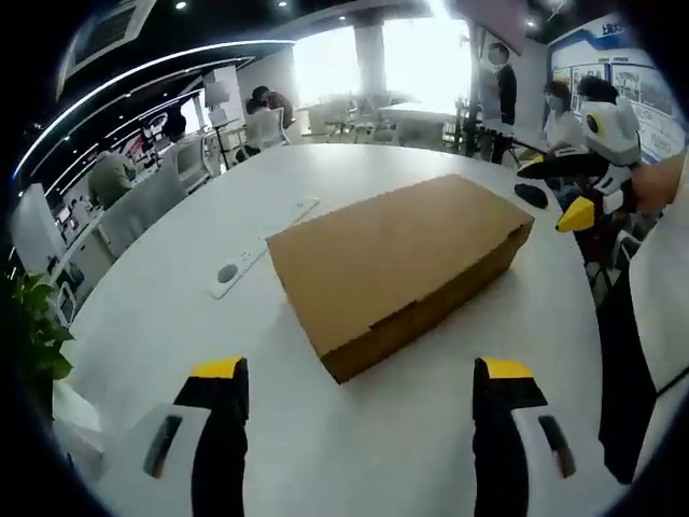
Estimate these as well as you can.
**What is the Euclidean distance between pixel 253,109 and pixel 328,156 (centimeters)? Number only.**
253.5

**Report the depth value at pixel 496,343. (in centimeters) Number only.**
21.8

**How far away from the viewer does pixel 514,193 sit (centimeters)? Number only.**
46.5

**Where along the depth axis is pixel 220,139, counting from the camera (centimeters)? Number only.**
258.4

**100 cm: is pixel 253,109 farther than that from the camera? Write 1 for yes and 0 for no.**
1

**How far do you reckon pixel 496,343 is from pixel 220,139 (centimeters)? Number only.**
375.9

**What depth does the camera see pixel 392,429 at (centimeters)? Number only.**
17.2

